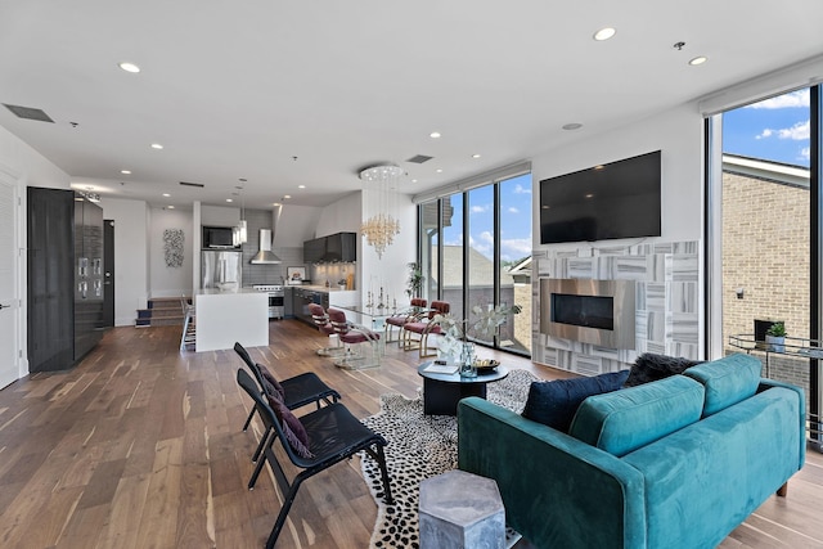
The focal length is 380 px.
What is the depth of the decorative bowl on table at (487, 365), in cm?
342.4
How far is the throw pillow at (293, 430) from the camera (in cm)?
206.6
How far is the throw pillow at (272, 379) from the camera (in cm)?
270.1
